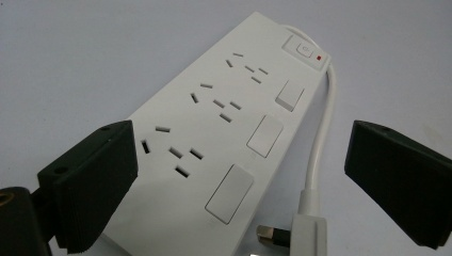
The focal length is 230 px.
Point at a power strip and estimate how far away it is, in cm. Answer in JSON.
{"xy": [216, 124], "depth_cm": 13.9}
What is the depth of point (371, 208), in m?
0.163
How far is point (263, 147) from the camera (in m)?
0.138
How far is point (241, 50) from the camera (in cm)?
18.1
